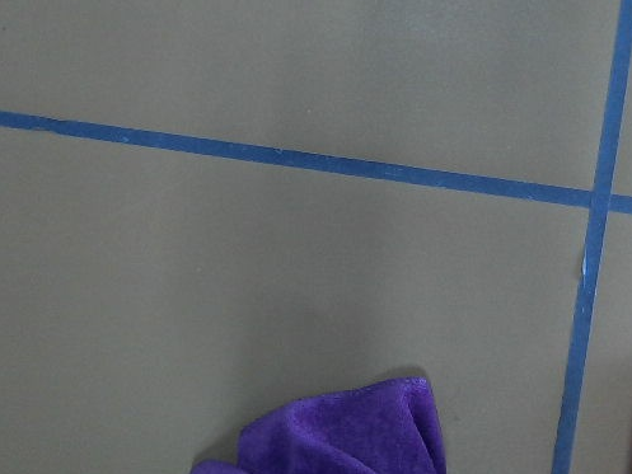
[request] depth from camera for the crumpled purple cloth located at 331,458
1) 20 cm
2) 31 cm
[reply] 2
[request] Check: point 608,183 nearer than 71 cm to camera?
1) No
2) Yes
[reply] 2
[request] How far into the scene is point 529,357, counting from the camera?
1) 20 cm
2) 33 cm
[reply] 2
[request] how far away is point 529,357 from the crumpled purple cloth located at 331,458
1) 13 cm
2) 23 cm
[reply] 1
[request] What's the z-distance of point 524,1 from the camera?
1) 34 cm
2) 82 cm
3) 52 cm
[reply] 1
